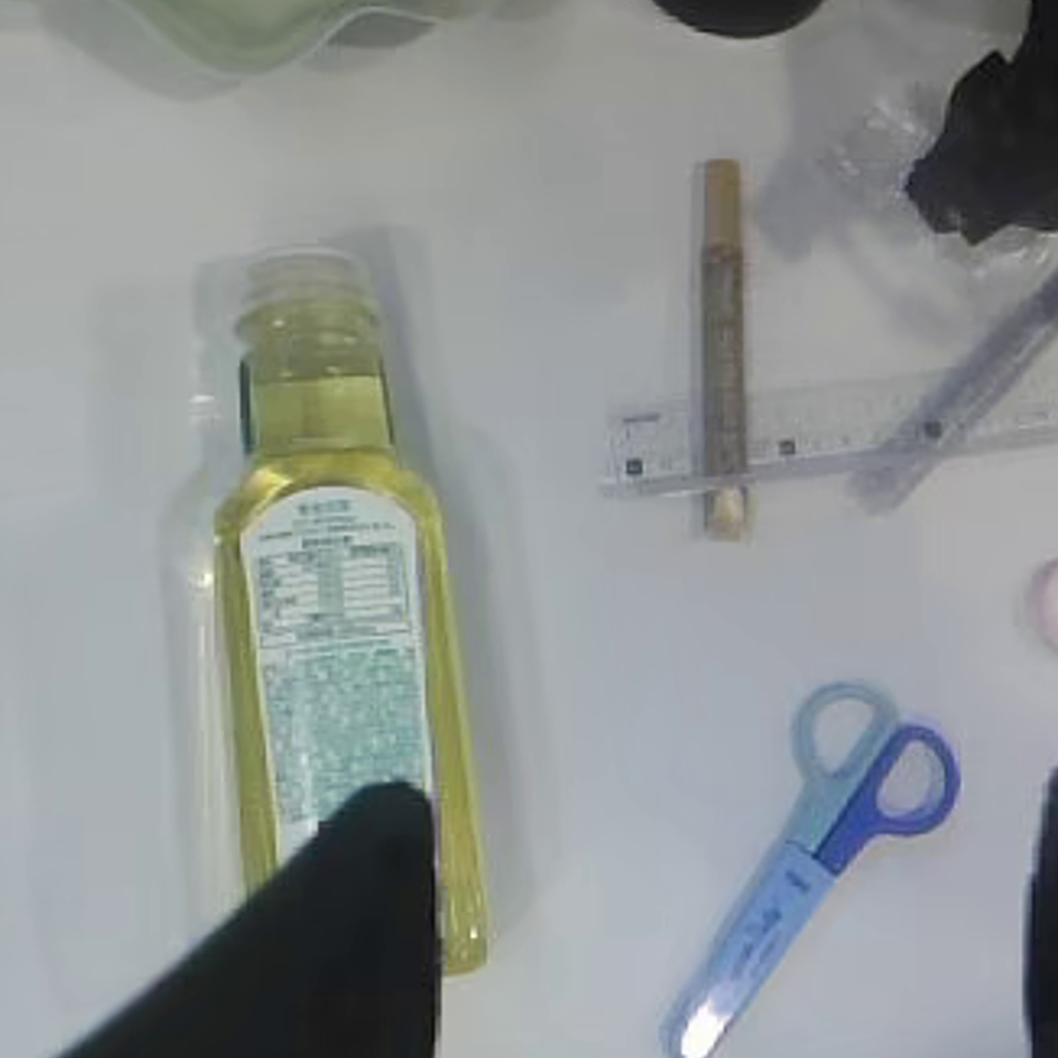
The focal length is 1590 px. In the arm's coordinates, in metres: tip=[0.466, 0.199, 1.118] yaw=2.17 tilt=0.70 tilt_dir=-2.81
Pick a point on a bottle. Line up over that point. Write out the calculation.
Bottle: pixel (342, 666)
Going straight down, the gripper lands at: (442, 943)
Gap right in the image: about -0.033 m
Gap up in the image: about 0.066 m
Image right, in the arm's axes = (cos(yaw), sin(yaw)) = (cos(2.17), sin(2.17)) = (-0.564, 0.826)
Image up, in the arm's axes = (-sin(yaw), cos(yaw)) = (-0.826, -0.564)
Move = gap right * image right + gap up * image up = -0.033 * (-0.564, 0.826) + 0.066 * (-0.826, -0.564) = (-0.036, -0.064) m
Target = tip + move = (0.466, 0.199) + (-0.036, -0.064) = (0.430, 0.135) m
Length of the move = sqrt((-0.036)^2 + (-0.064)^2) = 0.073 m
Lined up already (within 0.02 m)? 0.073 >= 0.02, so no
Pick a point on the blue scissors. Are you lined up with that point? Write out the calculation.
Blue scissors: pixel (842, 816)
Going straight down, the gripper lands at: (442, 943)
Gap right in the image: about 0.115 m
Gap up in the image: about 0.039 m
Image right, in the arm's axes = (cos(yaw), sin(yaw)) = (cos(2.17), sin(2.17)) = (-0.564, 0.826)
Image up, in the arm's axes = (-sin(yaw), cos(yaw)) = (-0.826, -0.564)
Move = gap right * image right + gap up * image up = 0.115 * (-0.564, 0.826) + 0.039 * (-0.826, -0.564) = (-0.097, 0.073) m
Target = tip + move = (0.466, 0.199) + (-0.097, 0.073) = (0.369, 0.272) m
Length of the move = sqrt((-0.097)^2 + 0.073^2) = 0.121 m
Lined up (within 0.02 m)? 0.121 >= 0.02, so no
